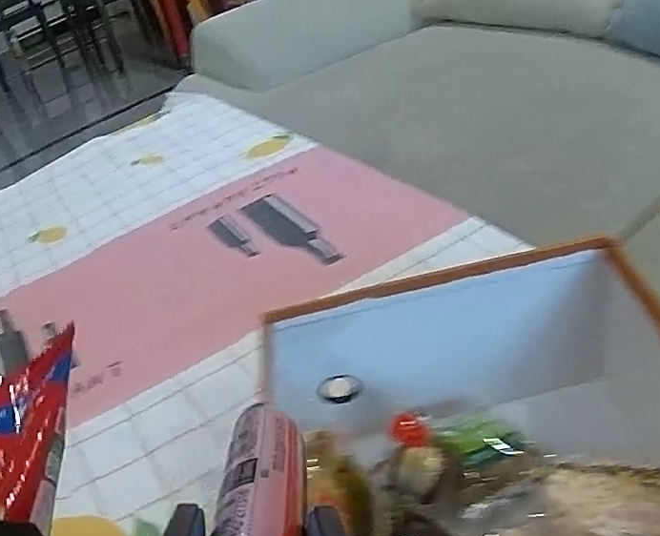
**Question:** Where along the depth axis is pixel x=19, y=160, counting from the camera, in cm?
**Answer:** ~266.9 centimetres.

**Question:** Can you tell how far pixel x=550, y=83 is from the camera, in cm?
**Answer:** ~87.7 centimetres.

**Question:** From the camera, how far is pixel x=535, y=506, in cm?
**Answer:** ~34.7 centimetres.

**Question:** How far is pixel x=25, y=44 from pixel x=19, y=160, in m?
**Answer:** ~2.092 metres.

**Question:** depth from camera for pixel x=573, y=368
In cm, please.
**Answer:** ~44.5 centimetres.

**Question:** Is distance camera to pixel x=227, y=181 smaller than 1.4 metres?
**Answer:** Yes.

